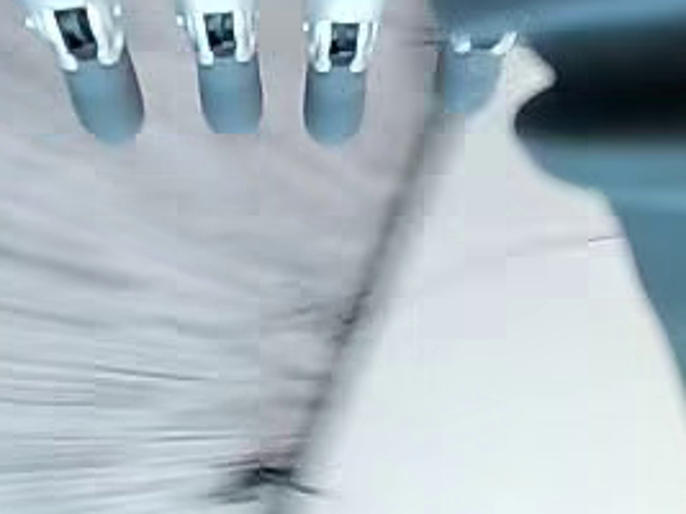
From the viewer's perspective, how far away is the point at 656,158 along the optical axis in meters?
0.07

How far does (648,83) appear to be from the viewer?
0.255 feet

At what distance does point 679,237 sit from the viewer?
0.392ft

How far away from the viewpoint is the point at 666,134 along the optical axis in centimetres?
7.4

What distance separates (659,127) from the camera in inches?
2.93

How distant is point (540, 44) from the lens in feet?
0.27
